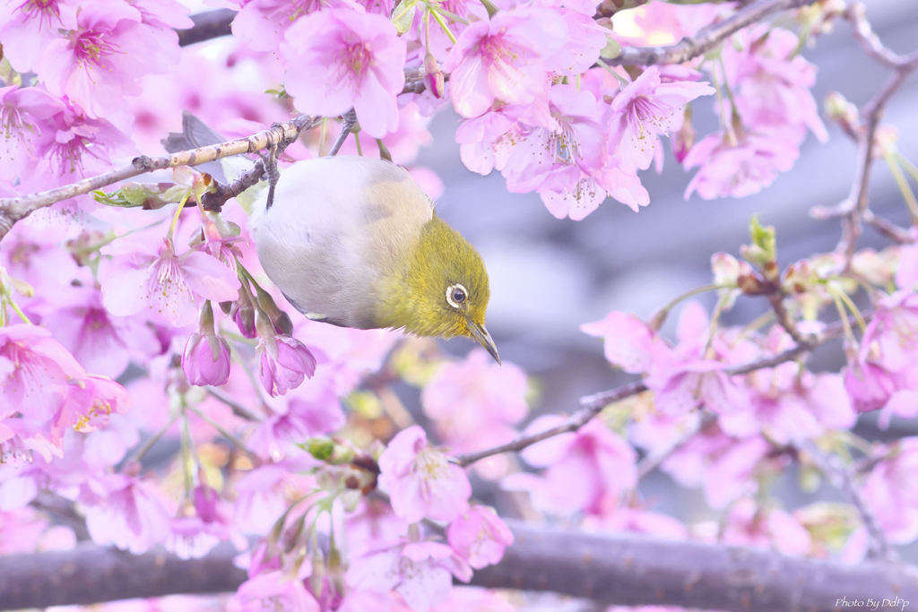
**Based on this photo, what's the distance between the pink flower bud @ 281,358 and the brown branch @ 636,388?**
9.9 centimetres

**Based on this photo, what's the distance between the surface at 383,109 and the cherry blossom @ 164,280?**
5.7 centimetres

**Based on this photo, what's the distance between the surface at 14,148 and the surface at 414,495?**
11.9 centimetres

